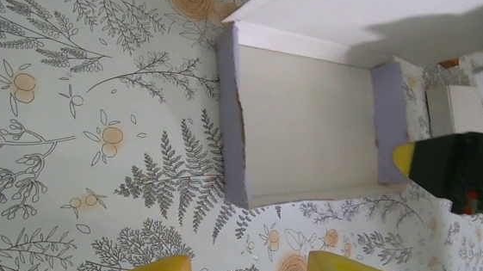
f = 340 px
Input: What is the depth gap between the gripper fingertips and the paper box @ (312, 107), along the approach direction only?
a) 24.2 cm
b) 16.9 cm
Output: a)
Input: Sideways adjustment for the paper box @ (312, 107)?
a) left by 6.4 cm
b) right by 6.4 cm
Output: b)
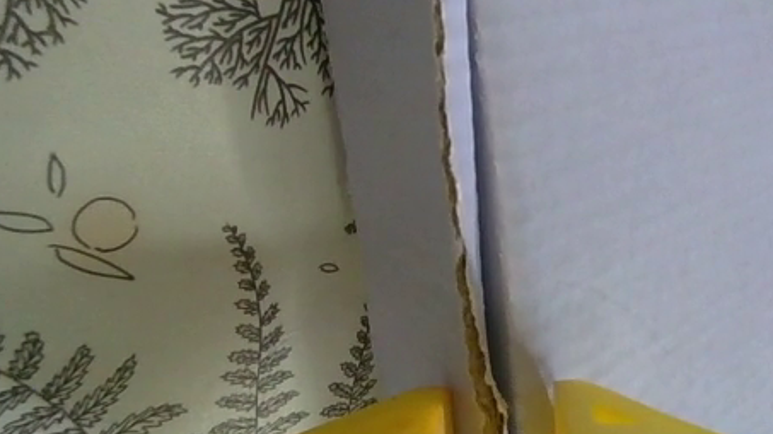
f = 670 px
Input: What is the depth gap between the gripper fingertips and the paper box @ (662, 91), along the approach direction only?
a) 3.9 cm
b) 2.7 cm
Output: b)
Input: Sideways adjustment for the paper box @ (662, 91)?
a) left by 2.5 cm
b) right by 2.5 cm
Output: b)
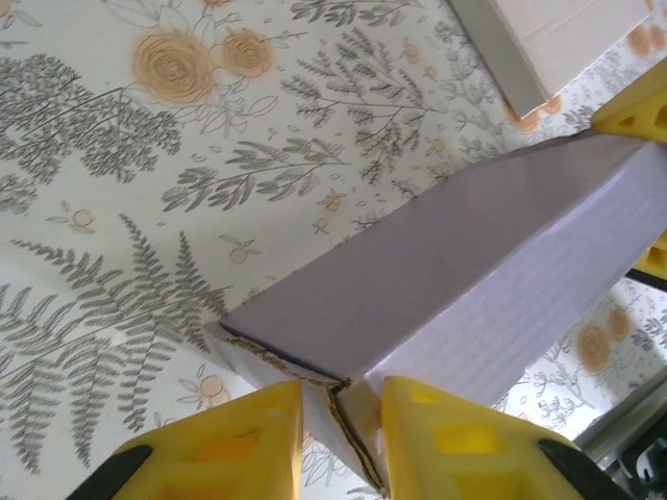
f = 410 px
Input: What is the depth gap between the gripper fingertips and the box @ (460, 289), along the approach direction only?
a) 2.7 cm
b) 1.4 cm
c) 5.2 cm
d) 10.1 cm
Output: a)
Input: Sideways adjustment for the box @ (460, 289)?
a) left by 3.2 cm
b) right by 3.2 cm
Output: b)
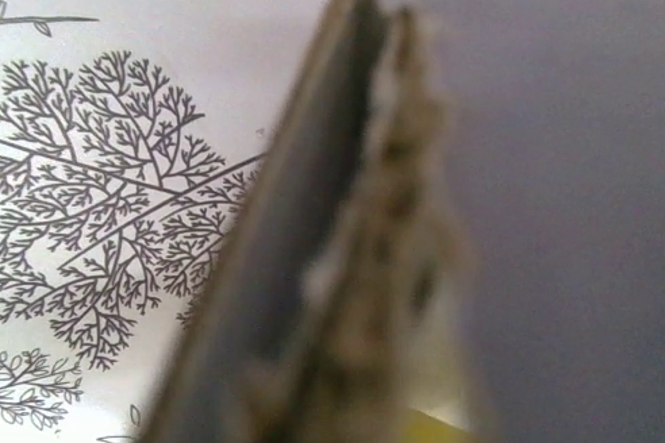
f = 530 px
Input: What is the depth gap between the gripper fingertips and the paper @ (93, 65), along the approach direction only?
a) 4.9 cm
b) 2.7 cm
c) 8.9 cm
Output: b)
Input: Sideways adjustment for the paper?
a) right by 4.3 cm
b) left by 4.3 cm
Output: b)
